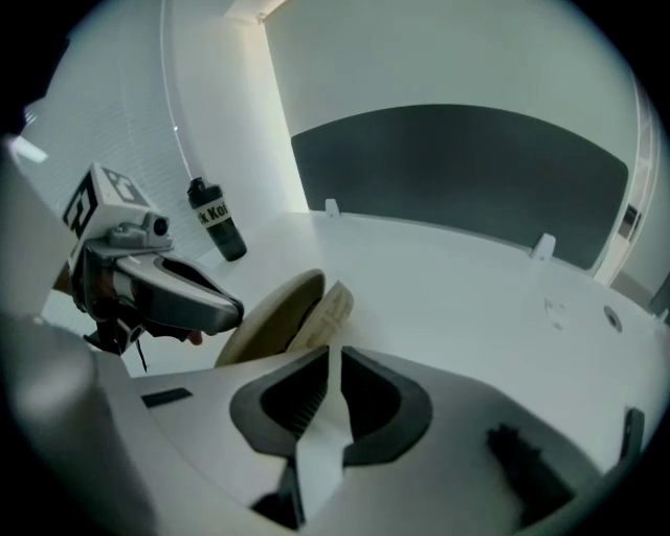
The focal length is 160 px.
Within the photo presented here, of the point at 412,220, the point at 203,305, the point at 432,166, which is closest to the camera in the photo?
the point at 203,305

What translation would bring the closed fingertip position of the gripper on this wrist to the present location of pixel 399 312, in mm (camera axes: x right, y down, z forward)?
(88, 4, 86)

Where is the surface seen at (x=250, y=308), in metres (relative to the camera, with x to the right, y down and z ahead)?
(-0.144, 0.068, 0.243)

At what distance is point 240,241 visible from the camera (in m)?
0.382

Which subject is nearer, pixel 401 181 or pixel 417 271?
pixel 417 271

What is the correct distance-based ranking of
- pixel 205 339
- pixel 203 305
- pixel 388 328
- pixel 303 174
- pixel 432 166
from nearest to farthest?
pixel 203 305 < pixel 388 328 < pixel 205 339 < pixel 432 166 < pixel 303 174

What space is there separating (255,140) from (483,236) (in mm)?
822

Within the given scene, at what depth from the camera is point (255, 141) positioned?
0.506 m

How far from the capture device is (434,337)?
0.157 m

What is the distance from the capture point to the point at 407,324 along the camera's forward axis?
17.8cm

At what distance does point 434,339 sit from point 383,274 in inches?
4.85

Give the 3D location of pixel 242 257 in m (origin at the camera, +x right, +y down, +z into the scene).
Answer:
(-0.255, -0.030, 0.392)

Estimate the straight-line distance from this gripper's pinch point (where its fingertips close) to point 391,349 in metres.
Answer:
0.093

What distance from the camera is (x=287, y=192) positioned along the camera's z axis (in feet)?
2.307

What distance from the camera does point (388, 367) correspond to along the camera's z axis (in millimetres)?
75

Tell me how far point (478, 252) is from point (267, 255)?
45.8 centimetres

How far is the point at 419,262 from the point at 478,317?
0.129 metres

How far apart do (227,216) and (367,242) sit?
1.107ft

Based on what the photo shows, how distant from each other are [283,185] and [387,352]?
76.8 centimetres

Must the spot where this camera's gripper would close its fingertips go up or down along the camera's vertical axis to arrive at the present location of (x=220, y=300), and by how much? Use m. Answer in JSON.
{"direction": "up", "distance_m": 0.028}

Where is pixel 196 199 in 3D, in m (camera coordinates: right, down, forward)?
(-0.312, -0.152, 0.268)

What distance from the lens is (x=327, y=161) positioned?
0.376m

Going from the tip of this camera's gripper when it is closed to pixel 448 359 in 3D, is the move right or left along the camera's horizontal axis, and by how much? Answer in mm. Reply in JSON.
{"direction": "right", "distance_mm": 126}

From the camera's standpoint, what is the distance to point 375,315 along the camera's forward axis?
0.196 meters

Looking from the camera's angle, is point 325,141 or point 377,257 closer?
point 377,257

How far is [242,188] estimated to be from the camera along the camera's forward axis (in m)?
0.543

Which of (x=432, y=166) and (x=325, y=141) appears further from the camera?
(x=325, y=141)
